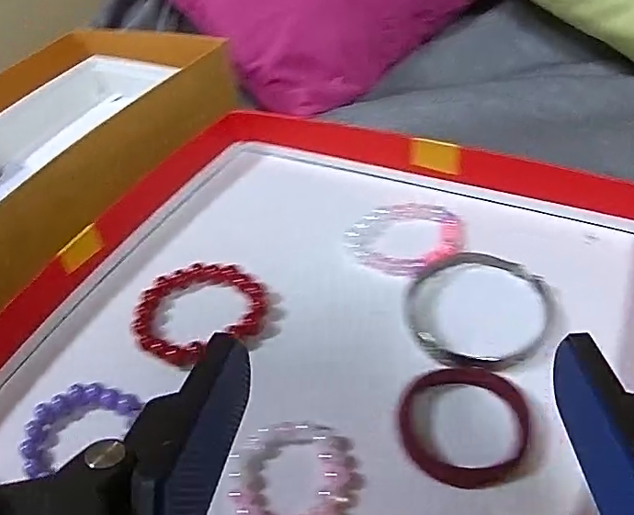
Seen from the camera, the surface at <123, 431> lies at a depth of 21.5 cm.
Of the surface at <71, 485> and the surface at <352, 251>, the one nearer the lens is the surface at <71, 485>.
The surface at <39, 356> appears at a camera distance of 25.3 cm.
The camera is separated from the surface at <63, 228> by 29.3 cm.
Straight-line distance, the surface at <71, 485> to the surface at <352, 251>: 21.2 cm.
From the lens, the surface at <328, 393> is about 21.8 cm away.
Looking through the camera, the surface at <58, 446> is about 21.3 cm away.
